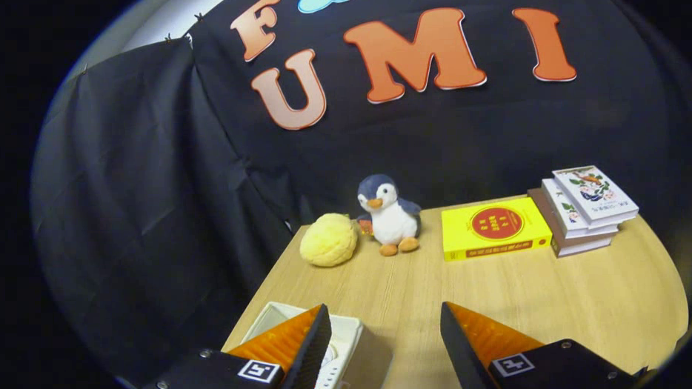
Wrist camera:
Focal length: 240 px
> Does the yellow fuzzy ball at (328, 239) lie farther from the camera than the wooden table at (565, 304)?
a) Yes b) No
a)
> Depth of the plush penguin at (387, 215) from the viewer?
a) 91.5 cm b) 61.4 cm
b)
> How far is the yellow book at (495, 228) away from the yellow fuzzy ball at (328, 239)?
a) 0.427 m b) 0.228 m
a)
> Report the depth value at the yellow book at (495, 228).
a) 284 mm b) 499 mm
b)
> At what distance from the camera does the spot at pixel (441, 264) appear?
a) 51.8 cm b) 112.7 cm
a)
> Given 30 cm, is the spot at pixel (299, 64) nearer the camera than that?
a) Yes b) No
b)
